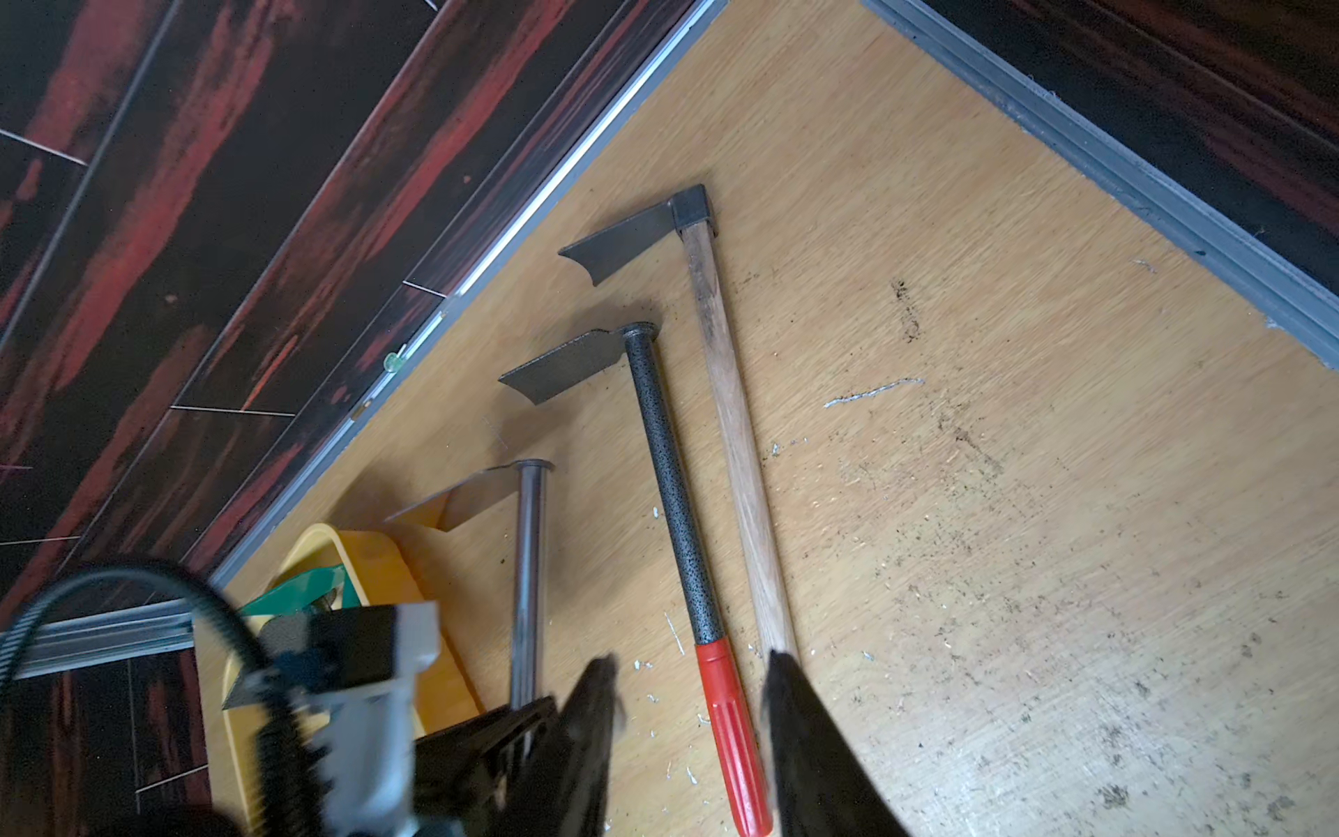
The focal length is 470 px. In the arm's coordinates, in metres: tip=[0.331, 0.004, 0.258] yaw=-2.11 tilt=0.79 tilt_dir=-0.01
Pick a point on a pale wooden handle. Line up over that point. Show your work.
Pale wooden handle: at (722, 367)
Going straight down, the gripper lands at: (847, 567)
Offset right in the image ~ -0.079 m
Offset up in the image ~ 0.134 m
Image right, in the arm's axes = (cos(yaw), sin(yaw)) = (cos(-2.11), sin(-2.11)) = (-0.513, -0.858)
Image up, in the arm's axes = (-sin(yaw), cos(yaw)) = (0.858, -0.513)
Move = offset right * image right + offset up * image up = -0.079 * (-0.513, -0.858) + 0.134 * (0.858, -0.513) = (0.155, -0.001) m
Goal = tip + move = (0.331, 0.004) + (0.155, -0.001) = (0.486, 0.003) m
Length of the move = sqrt(0.155**2 + (-0.001)**2) = 0.155 m
Lined up before moving (within 0.02 m)? 0.155 >= 0.02, so no
